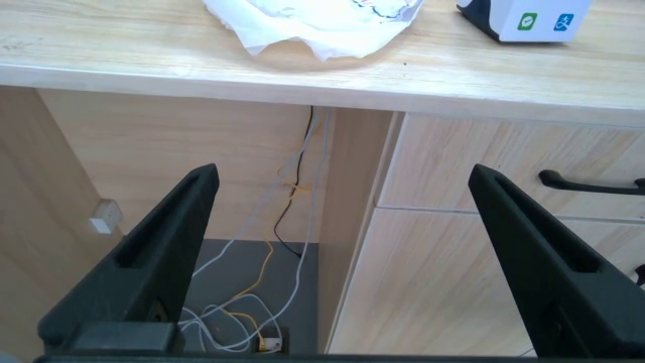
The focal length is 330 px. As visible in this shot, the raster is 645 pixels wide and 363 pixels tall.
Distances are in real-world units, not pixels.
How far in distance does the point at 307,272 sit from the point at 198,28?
3.176 ft

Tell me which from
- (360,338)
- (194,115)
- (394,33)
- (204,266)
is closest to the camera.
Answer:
(394,33)

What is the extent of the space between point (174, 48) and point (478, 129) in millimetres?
303

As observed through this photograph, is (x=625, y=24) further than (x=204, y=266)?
No

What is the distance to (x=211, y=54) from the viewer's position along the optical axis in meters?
0.306

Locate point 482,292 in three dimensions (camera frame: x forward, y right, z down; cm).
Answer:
(56.9, 28.2, 18.3)

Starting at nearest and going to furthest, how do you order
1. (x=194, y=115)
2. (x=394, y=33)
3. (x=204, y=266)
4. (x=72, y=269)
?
(x=394, y=33)
(x=194, y=115)
(x=72, y=269)
(x=204, y=266)

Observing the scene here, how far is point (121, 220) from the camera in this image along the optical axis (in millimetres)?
1175

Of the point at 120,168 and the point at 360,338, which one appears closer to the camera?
the point at 360,338

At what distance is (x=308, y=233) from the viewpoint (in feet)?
4.015

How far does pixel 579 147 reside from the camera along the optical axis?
34.2 centimetres

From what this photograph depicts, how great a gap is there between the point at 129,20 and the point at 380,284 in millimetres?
490

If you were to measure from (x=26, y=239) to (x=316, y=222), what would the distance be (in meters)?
0.798

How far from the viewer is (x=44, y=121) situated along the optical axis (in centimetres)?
83.4

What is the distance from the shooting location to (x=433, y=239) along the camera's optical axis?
461 millimetres

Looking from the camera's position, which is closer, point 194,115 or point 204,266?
point 194,115

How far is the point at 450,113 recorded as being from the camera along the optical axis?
0.306 meters

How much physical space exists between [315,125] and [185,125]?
34.4 cm

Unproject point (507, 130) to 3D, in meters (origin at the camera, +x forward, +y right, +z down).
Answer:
(0.323, 0.185, -0.056)

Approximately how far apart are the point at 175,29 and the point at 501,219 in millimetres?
354

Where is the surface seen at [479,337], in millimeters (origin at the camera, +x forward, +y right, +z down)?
(713, 347, 326)

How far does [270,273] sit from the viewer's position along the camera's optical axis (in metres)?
1.175

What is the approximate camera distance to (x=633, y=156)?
13.93 inches
